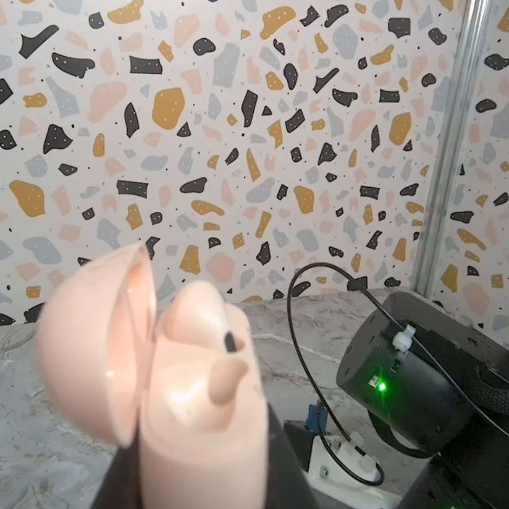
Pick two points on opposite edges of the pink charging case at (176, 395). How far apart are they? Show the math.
Actual size: about 3.0 cm
Opposite edges: (113, 444), (251, 340)
Apparent size = sqrt((251 - 113)^2 + (444 - 340)^2) = 173 px
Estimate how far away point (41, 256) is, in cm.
65.9
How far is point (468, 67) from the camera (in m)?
0.852
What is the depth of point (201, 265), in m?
0.770
